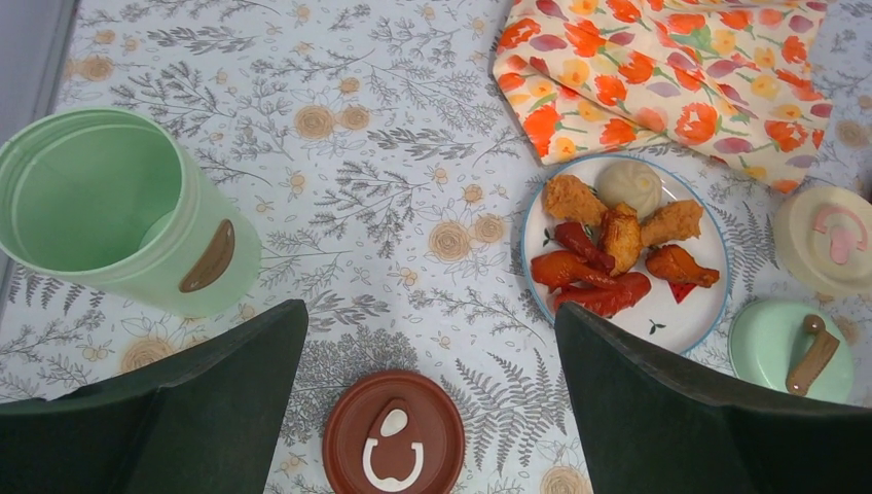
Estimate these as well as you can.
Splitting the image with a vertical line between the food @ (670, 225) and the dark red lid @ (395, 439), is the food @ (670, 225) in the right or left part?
Right.

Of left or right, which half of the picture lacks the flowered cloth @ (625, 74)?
Left.

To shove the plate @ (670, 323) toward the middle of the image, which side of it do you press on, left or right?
Right.

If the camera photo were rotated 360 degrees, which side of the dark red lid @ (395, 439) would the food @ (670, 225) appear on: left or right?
Right.

